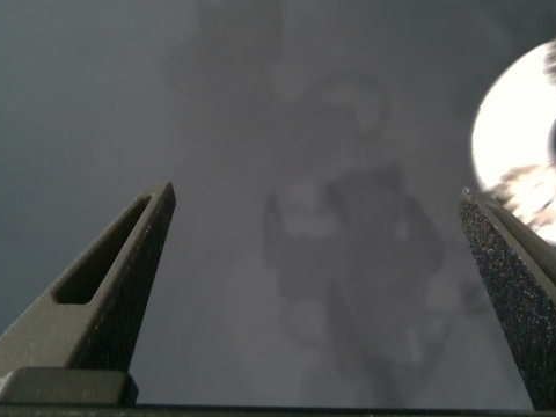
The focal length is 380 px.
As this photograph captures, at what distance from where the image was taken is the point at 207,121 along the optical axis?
28.8 cm

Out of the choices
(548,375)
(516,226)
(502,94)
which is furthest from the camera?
(502,94)

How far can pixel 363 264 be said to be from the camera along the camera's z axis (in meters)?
0.28

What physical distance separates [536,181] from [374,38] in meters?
0.15

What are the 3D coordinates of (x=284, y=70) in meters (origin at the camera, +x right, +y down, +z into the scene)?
(0.005, -0.101, 0.274)

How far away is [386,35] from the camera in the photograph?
0.851 feet

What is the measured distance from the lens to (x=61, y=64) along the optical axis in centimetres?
30.4

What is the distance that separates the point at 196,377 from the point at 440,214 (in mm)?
234

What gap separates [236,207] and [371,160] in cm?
10.7

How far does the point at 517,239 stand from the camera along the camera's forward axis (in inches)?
3.89

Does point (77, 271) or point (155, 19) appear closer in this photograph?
point (77, 271)

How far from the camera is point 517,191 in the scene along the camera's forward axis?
0.25 meters

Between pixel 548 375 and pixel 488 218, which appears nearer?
pixel 548 375

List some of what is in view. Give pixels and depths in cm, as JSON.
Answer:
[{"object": "disc", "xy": [517, 117], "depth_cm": 24.5}]

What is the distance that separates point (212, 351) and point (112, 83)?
0.23m

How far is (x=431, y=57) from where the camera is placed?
0.840ft

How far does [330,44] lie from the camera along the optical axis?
10.49 inches

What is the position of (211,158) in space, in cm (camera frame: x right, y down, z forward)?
(-5.1, -3.9, 29.0)
